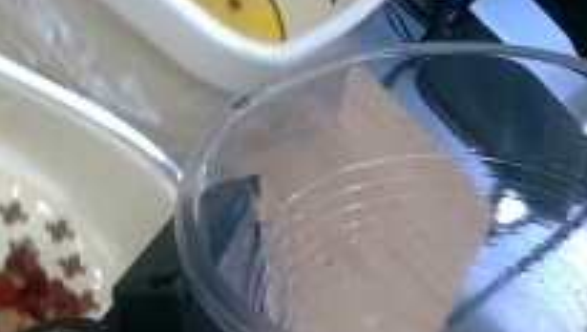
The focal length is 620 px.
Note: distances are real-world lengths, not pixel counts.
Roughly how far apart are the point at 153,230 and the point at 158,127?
0.155 feet

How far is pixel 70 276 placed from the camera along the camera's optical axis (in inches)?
6.82

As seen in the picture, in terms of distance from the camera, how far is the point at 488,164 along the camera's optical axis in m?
0.138

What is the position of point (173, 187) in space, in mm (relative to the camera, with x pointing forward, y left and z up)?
(178, 33, -6)

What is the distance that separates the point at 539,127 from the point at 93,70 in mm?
146

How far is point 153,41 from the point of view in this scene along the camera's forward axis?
0.653 feet

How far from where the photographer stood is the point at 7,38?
0.732 ft

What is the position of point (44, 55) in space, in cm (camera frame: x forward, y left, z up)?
(21.8, 8.1, 3.6)

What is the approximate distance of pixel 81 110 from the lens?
0.176 meters

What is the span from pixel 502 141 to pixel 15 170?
131 millimetres

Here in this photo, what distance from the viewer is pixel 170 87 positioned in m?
0.206

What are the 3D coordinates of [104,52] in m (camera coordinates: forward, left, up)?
(0.209, 0.059, 0.036)

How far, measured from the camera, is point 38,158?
0.182m

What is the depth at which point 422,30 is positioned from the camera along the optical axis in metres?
2.118

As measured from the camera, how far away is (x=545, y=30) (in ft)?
5.494
